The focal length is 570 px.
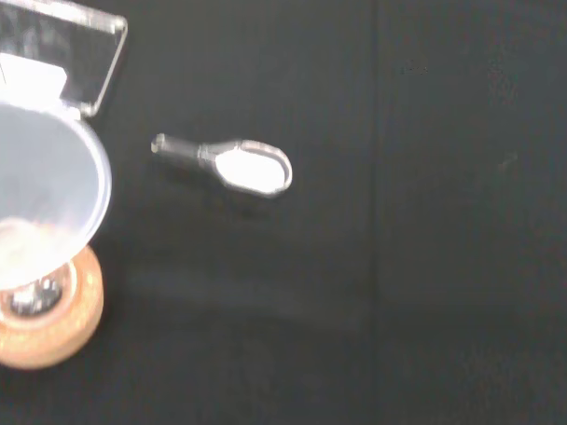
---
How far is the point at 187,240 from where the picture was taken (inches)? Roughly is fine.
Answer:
16 inches
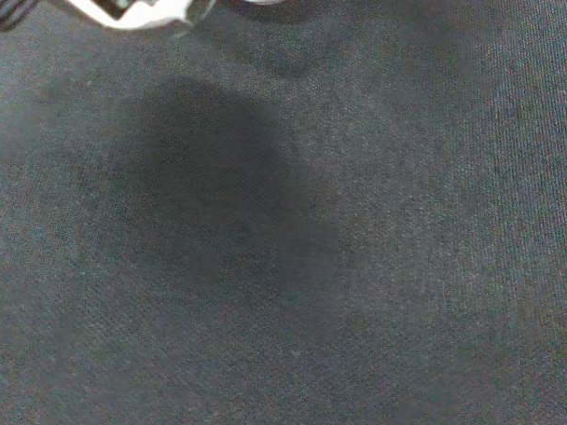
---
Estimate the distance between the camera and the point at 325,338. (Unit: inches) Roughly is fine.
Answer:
4 inches
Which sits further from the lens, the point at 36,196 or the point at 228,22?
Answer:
the point at 228,22
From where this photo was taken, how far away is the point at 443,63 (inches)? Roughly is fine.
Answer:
6 inches
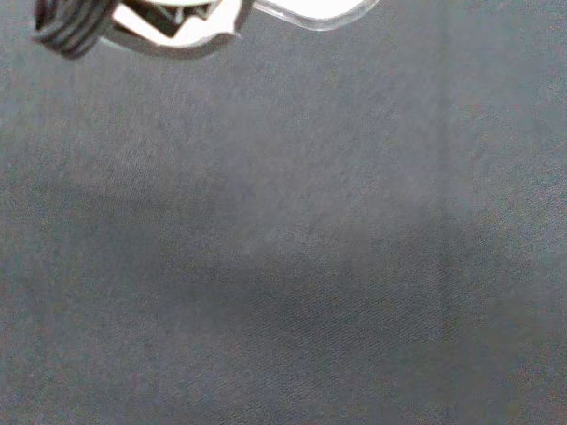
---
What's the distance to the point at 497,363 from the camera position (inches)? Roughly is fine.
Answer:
7 inches
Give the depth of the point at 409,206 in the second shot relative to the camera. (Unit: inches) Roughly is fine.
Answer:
5 inches
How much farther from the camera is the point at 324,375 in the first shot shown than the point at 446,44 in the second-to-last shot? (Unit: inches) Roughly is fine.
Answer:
10 inches
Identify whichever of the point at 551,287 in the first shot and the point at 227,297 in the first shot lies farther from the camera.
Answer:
the point at 551,287 in the first shot
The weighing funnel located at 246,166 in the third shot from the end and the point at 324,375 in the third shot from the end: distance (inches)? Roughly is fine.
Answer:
7 inches
